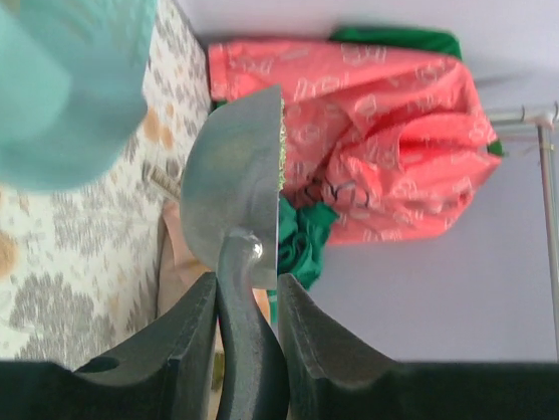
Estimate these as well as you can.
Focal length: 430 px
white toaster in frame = No.
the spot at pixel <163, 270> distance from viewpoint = 47.7 cm.
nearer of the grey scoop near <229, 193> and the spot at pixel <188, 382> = The spot at pixel <188, 382>.
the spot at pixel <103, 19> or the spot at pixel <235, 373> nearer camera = The spot at pixel <235, 373>.
